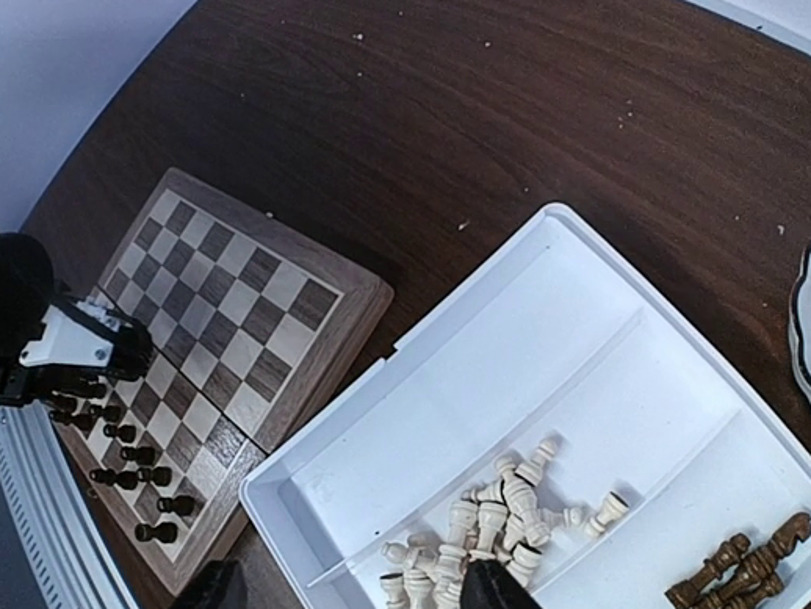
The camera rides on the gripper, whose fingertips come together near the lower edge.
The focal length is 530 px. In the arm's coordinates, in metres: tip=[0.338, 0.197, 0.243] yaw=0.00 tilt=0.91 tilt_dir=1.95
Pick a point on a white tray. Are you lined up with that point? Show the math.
White tray: pixel (553, 340)
Spot straight below the gripper: (519, 537)
Gap right in the picture ≈ 0.030 m
Gap up in the picture ≈ 0.115 m
Picture right, in the arm's axes = (cos(yaw), sin(yaw)) = (cos(0.00), sin(0.00)) = (1.000, 0.000)
Picture up, in the arm's axes = (-sin(yaw), cos(yaw)) = (0.000, 1.000)
Move = gap right * picture right + gap up * picture up = 0.030 * (1.000, 0.000) + 0.115 * (0.000, 1.000) = (0.030, 0.115) m
New position = tip + move = (0.338, 0.197) + (0.030, 0.115) = (0.368, 0.312) m
Distance to move = sqrt(0.030^2 + 0.115^2) = 0.119 m
Lined up (within 0.02 m)? 0.119 >= 0.02, so no
